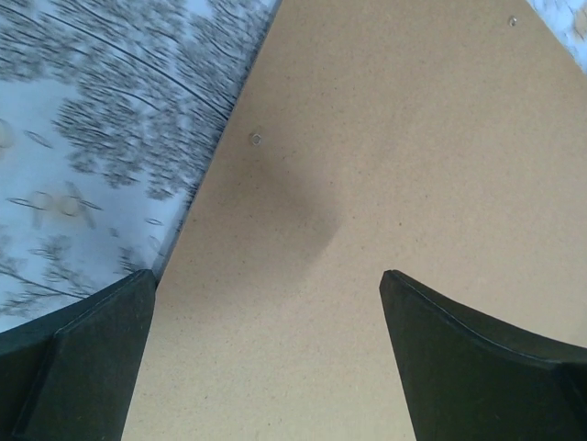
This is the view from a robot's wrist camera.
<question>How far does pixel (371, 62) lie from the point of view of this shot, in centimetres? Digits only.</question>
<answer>16.5</answer>
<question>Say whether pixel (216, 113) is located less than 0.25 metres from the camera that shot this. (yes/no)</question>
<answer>yes</answer>
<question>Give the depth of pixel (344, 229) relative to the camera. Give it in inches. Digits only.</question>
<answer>7.2</answer>
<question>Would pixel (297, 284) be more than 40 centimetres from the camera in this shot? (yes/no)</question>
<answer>no</answer>
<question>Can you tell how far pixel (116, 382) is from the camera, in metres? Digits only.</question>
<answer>0.107</answer>
